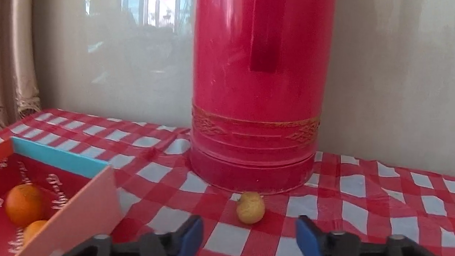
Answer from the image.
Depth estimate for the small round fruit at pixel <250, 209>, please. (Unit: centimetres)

22.8 centimeters.

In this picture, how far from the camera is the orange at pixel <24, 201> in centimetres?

17.3 centimeters.

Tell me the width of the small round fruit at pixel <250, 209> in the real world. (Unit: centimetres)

2.5 centimeters.

